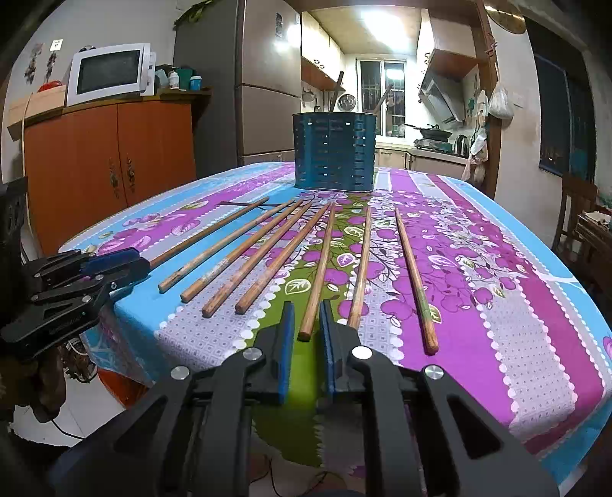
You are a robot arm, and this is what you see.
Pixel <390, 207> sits 32.1cm from the camera.
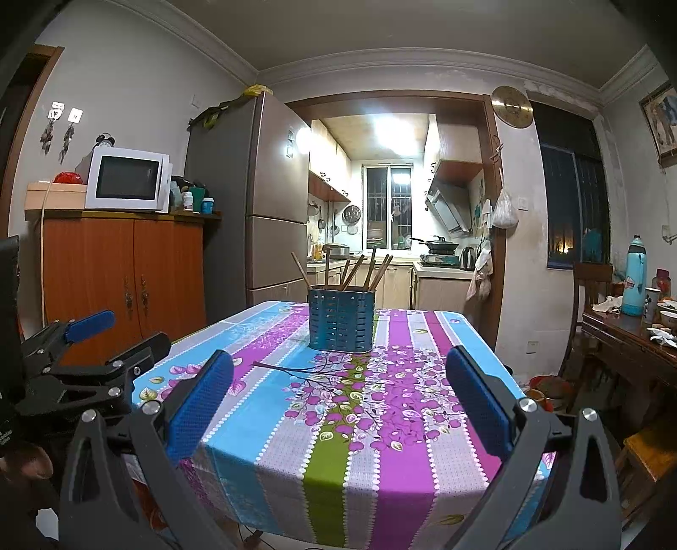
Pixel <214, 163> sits 121.5cm from the camera.
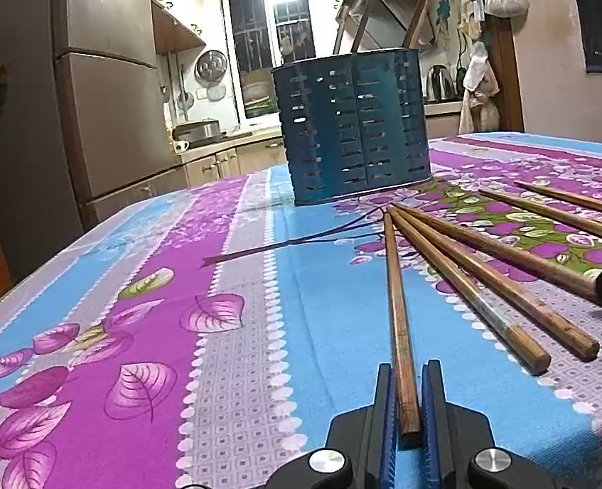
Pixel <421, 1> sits 213.6cm from the camera.
